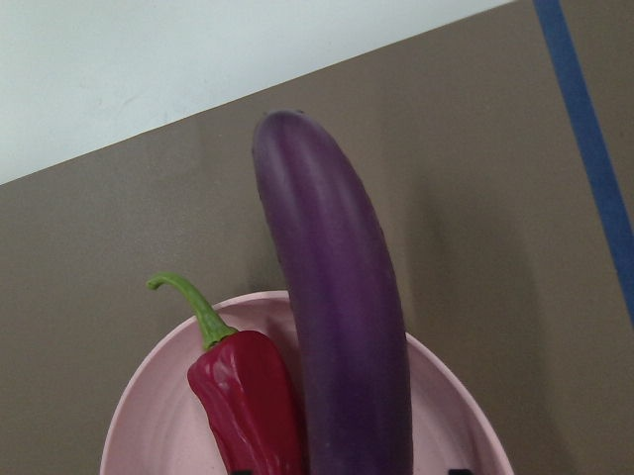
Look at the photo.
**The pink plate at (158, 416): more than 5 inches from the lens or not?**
Yes

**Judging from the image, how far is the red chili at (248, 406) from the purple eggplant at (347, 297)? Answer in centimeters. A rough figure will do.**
Around 9 centimeters

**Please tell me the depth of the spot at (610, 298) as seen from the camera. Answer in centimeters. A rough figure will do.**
Around 19 centimeters

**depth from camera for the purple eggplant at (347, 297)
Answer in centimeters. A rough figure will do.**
Around 13 centimeters

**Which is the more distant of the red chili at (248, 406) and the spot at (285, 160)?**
The red chili at (248, 406)

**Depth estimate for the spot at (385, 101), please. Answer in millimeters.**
Around 240 millimeters

